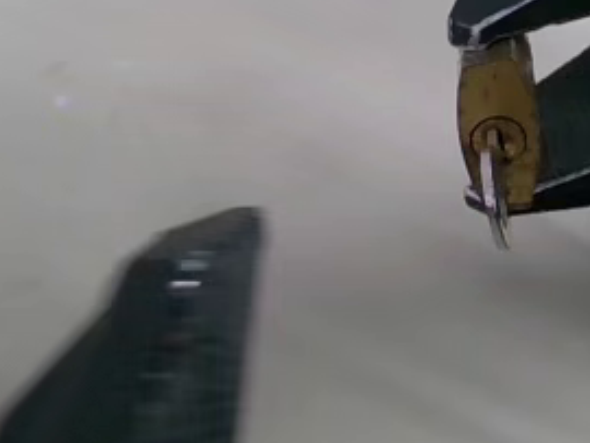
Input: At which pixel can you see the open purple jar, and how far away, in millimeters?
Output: The camera can't see the open purple jar from here.
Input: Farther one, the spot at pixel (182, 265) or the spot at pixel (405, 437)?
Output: The spot at pixel (405, 437) is farther.
